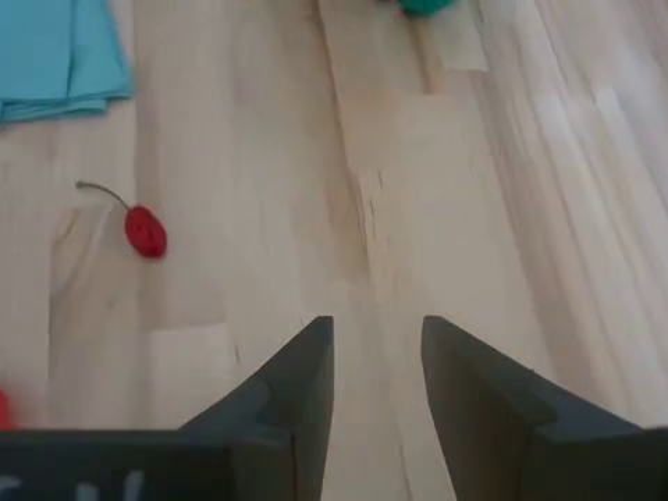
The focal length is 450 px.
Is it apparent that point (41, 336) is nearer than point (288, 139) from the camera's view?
Yes

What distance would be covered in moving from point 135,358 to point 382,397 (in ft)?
0.466

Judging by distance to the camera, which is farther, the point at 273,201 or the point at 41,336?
the point at 273,201

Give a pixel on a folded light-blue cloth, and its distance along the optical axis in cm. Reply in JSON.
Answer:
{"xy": [11, 56], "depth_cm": 28.6}

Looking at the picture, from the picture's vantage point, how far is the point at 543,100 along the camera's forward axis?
37.1 centimetres

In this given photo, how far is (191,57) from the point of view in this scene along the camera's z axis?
0.323 meters

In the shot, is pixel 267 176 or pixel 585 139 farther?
pixel 585 139

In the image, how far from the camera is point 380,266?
0.966ft

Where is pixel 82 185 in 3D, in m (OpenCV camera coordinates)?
(-0.154, -0.040, 0.277)

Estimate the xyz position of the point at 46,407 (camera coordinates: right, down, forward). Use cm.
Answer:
(-15.0, 8.2, 23.5)

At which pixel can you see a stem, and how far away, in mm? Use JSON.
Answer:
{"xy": [105, 189], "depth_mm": 278}

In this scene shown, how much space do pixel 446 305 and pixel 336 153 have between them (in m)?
0.129

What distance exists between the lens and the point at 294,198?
0.300 metres

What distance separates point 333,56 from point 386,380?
24.1 centimetres

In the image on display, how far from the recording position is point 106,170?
0.284 meters

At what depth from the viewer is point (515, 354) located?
0.291m

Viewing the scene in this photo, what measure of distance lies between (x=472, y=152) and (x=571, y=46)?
165 mm

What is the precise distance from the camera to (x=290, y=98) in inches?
12.83

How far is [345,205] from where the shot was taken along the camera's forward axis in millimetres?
305
